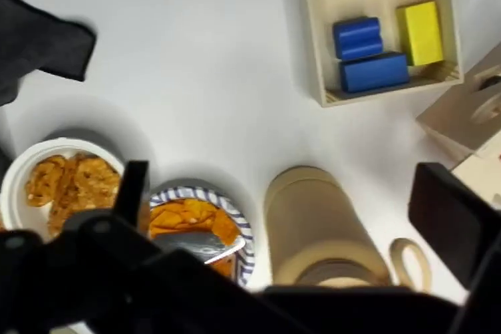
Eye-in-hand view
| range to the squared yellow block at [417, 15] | 48 cm. |
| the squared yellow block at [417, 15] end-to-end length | 6 cm. |
